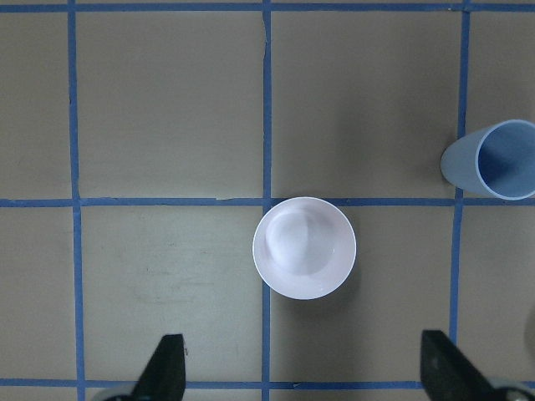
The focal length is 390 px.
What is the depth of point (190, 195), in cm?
49.0
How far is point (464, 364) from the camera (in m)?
0.118
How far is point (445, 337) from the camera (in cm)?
13.6
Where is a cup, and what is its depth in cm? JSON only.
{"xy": [491, 162], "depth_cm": 46.3}
